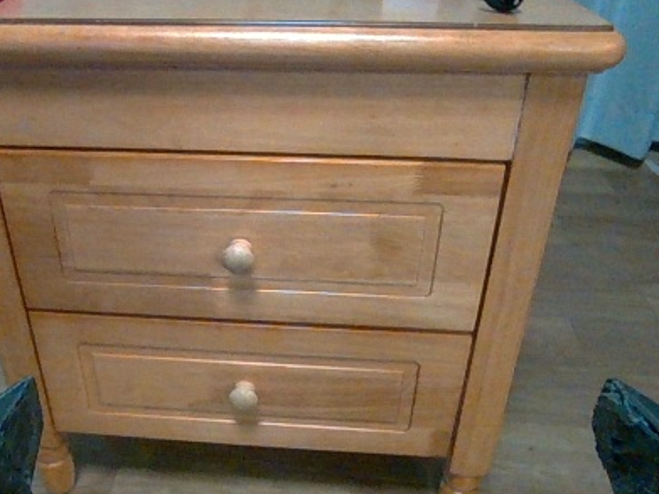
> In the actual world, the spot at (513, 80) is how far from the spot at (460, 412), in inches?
11.6
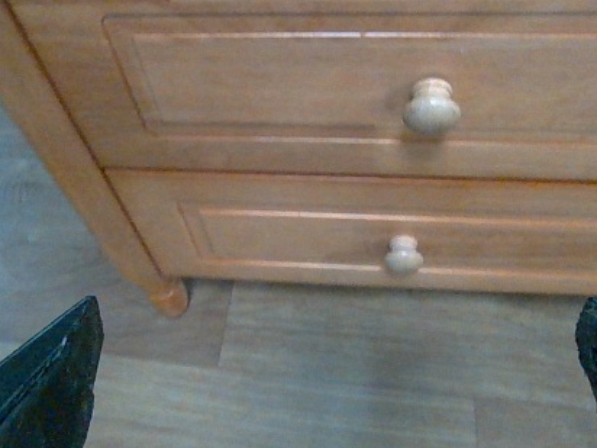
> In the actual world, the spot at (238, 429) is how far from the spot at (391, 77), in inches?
14.1
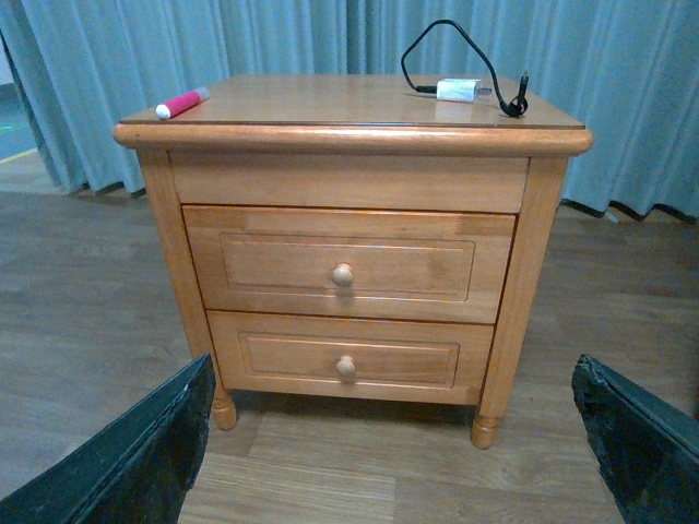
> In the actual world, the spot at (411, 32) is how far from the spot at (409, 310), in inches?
39.3
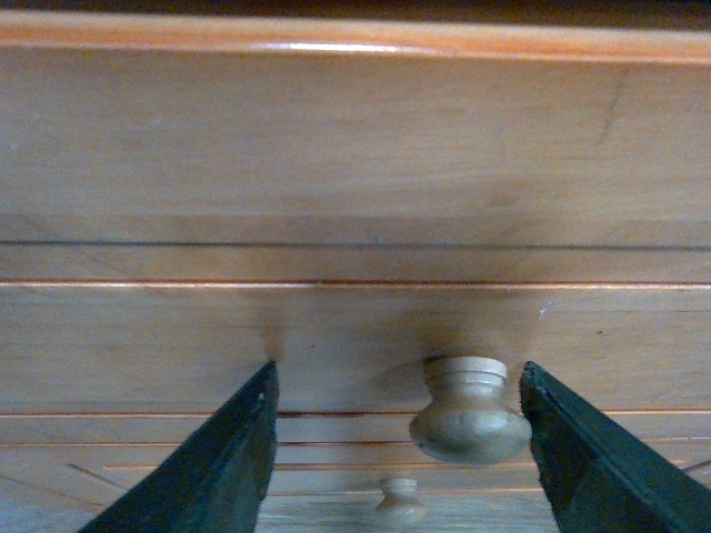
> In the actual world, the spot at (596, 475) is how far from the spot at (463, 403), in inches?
1.0
